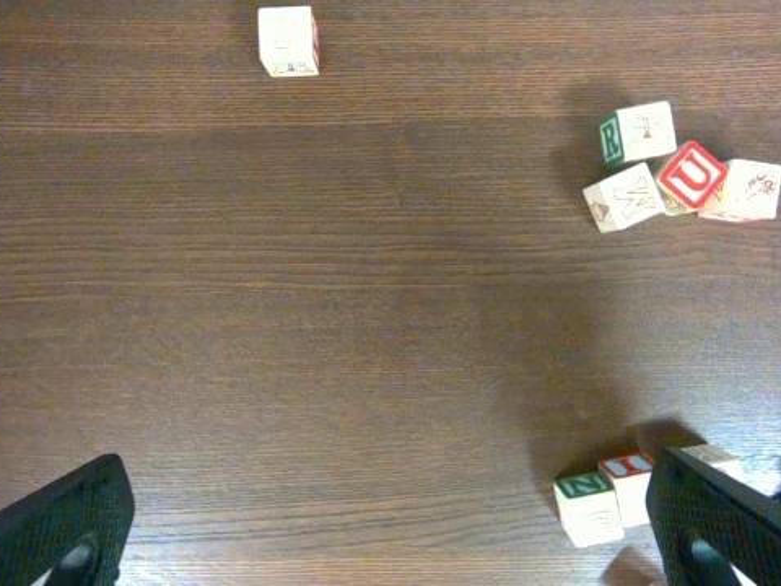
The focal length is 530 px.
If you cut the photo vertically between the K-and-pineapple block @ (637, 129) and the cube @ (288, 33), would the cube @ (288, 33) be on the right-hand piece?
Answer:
No
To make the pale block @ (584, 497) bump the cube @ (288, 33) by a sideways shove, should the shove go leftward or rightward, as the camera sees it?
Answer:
Leftward
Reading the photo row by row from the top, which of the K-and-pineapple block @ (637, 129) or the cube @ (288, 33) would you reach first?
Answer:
The cube
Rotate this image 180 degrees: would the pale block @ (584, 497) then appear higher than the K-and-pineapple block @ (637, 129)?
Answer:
Yes
